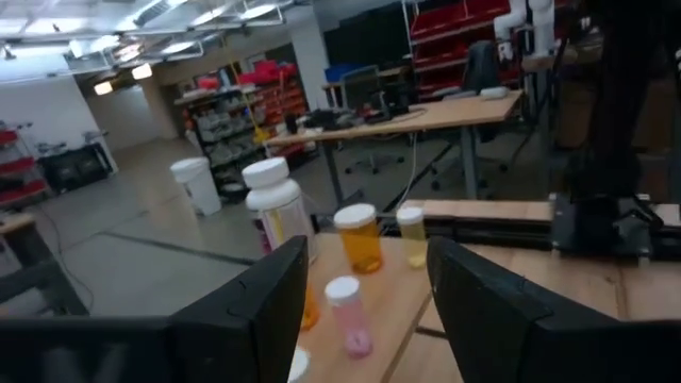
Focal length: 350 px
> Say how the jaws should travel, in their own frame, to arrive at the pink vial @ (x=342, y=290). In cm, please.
1.1cm left, 10.1cm down and 12.2cm forward.
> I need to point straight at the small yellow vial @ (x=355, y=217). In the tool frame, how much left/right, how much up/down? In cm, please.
0.3cm right and 9.3cm down.
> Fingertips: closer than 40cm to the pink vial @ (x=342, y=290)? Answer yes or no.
Yes.
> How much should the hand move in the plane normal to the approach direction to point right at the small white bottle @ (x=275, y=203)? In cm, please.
8.7cm left and 8.6cm down.
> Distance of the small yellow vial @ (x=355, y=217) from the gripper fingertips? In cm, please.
~25.9cm.
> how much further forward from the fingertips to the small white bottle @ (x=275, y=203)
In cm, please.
~26.4cm.
